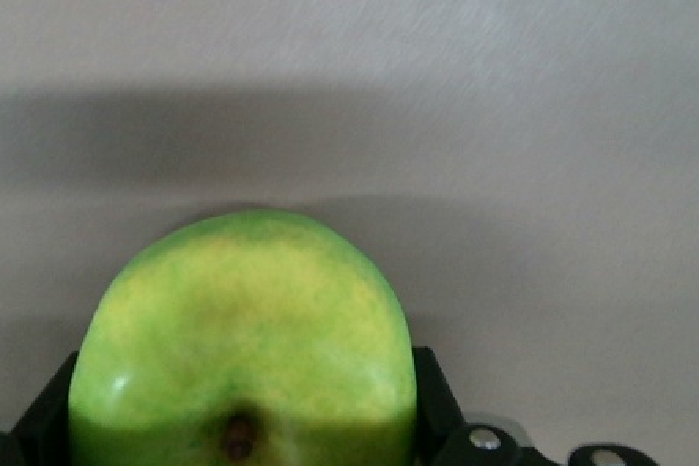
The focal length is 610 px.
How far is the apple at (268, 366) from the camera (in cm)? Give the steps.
True size ≈ 6.7 cm
Endpoints: (76, 366), (413, 366)
Apparent size = 413 − 76 = 337 px
Depth = focal length × true size ÷ apparent size = 610 × 6.7 ÷ 337 = 12.1 cm
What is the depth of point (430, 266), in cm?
17.9
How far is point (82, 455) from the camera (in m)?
0.117
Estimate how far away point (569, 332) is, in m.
0.180
